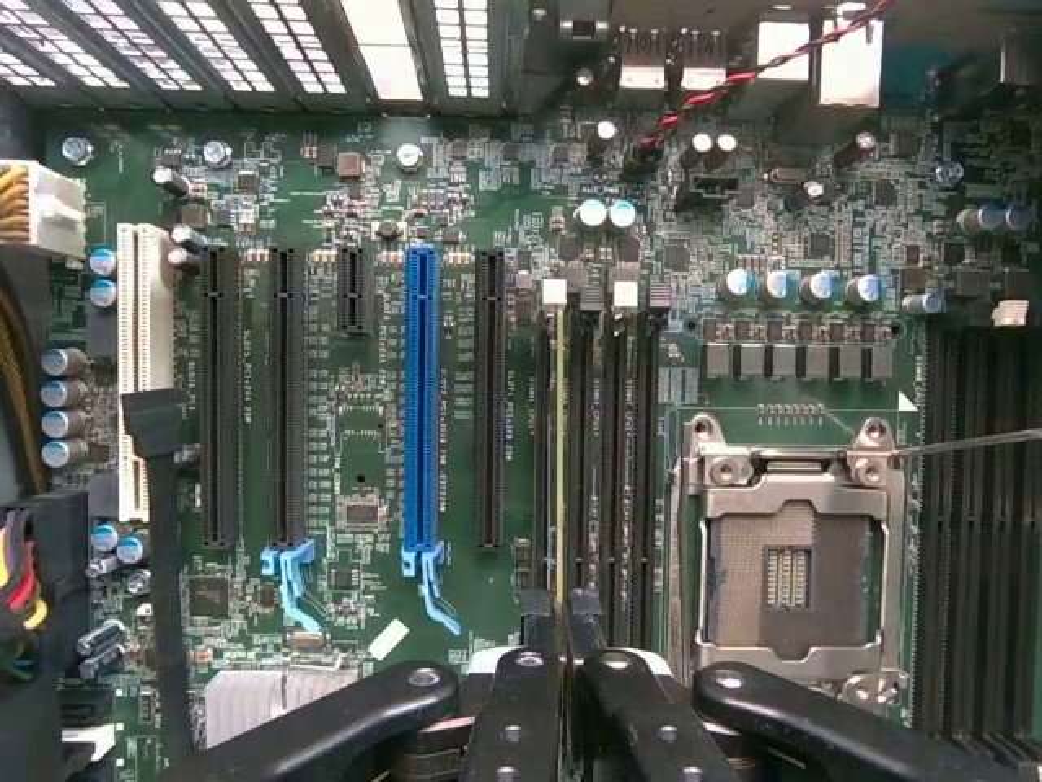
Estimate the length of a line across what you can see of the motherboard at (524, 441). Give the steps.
Physical size ≈ 26.9 cm
Opposite edges: (64, 449), (923, 435)
Size in pixels = sqrt((923 - 64)^2 + (449 - 435)^2) = 859 px
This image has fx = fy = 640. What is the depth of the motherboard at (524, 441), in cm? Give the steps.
Depth = focal length * physical size / size in pixels = 640 * 26.9 / 859 = 20.0 cm
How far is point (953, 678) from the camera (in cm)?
20.6
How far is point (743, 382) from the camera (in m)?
0.204
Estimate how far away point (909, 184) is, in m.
0.204
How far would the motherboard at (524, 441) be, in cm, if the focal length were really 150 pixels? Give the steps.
Depth = focal length * physical size / size in pixels = 150 * 26.9 / 859 = 4.7 cm
